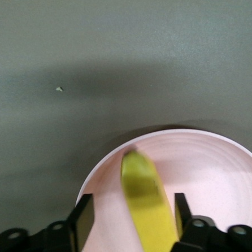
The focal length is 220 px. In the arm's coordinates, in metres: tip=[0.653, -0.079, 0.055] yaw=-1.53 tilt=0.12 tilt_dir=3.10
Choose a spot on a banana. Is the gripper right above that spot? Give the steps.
Banana: at (148, 204)
Going straight down, the gripper lands at: (135, 189)
Gap right in the picture ≈ 0.010 m
Gap up in the picture ≈ -0.014 m
Picture right, in the arm's axes = (cos(yaw), sin(yaw)) = (cos(-1.53), sin(-1.53)) = (0.041, -0.999)
Picture up, in the arm's axes = (-sin(yaw), cos(yaw)) = (0.999, 0.041)
Move = gap right · picture right + gap up · picture up = 0.010 · (0.041, -0.999) + (-0.014) · (0.999, 0.041) = (-0.014, -0.011) m
Target = tip + move = (0.653, -0.079) + (-0.014, -0.011) = (0.639, -0.090) m
Distance to move = √((-0.014)² + (-0.011)²) = 0.018 m
Lined up (within 0.02 m)? 0.018 < 0.02, so yes
